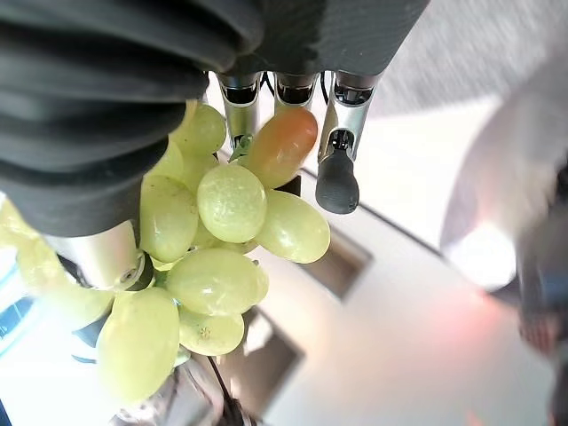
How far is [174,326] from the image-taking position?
0.340ft

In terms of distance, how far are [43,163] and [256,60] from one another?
0.218ft

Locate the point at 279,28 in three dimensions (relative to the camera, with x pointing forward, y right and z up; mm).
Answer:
(72, 2, 50)

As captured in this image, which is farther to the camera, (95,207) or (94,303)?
(94,303)

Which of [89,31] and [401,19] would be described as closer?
[89,31]

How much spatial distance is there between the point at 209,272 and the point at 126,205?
0.04 m

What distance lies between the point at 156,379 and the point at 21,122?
0.09 meters

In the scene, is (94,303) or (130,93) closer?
(130,93)

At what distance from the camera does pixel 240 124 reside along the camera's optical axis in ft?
0.47

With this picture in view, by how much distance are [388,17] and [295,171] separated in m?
0.07

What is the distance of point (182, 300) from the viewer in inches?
4.11

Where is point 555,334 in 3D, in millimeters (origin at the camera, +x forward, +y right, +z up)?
(209, 213, -79)

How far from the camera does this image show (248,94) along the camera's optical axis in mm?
125

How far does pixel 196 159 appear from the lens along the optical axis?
4.88 inches

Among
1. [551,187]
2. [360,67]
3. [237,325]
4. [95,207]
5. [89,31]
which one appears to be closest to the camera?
[89,31]

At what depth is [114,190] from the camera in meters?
0.06

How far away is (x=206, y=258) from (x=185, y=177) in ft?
0.12

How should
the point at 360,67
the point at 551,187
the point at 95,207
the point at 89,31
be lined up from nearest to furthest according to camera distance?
the point at 89,31
the point at 95,207
the point at 360,67
the point at 551,187

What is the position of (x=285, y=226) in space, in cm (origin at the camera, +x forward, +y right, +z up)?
(11.5, 0.6, 0.0)

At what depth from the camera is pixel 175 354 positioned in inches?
4.16

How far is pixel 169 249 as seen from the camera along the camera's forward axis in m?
0.10

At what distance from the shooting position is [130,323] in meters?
0.10
